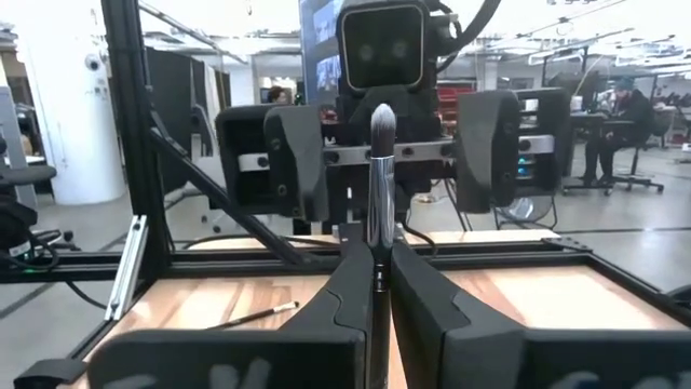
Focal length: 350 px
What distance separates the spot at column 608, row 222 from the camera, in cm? Somewhere near 325.6 centimetres.
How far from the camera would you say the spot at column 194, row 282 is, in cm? About 54.5 centimetres from the camera.
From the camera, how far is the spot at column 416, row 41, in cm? About 18.4 centimetres from the camera.
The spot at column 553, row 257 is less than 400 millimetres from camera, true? No
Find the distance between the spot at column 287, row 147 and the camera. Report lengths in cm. 16.1 centimetres from the camera.
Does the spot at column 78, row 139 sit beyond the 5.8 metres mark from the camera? No
